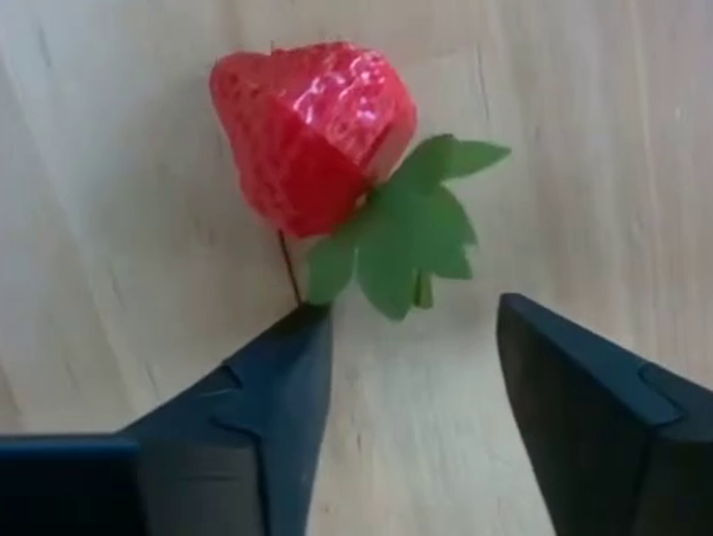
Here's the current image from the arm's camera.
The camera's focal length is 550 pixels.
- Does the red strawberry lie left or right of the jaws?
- Left
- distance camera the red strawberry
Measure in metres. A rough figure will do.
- About 0.08 m
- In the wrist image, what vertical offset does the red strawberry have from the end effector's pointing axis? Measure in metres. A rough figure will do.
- 0.05 m up
